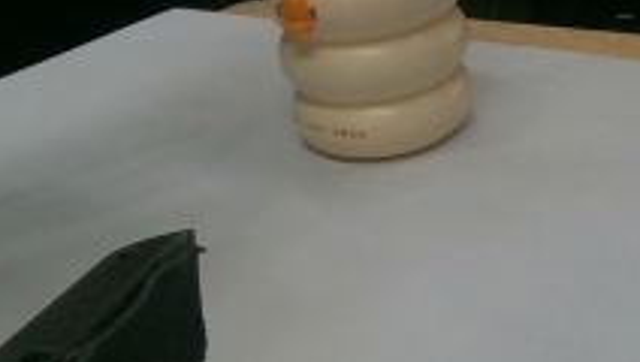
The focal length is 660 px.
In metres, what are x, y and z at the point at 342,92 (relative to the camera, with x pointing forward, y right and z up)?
(0.331, 0.012, 0.044)

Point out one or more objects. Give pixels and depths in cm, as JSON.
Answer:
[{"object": "cup", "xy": [369, 43], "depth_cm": 31.9}]

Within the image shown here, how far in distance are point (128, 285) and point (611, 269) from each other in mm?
213

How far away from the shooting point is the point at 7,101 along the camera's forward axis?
0.56 metres

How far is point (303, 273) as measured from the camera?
28.2 cm

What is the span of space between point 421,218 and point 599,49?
10.19 inches

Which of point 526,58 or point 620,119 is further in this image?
point 526,58

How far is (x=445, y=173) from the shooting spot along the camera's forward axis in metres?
0.33

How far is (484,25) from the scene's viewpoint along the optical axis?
57.5 cm

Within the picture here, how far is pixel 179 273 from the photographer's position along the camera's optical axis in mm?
88

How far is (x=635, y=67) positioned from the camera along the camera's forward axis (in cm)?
39.6

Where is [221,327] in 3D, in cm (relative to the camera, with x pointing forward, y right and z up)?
(26.1, -3.8, -5.8)

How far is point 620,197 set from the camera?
28.3 cm

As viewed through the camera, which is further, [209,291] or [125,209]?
[125,209]

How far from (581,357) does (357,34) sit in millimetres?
180

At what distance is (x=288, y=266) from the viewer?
0.29 m

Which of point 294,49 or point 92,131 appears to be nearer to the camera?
point 294,49

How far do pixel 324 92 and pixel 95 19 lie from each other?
2.197 ft
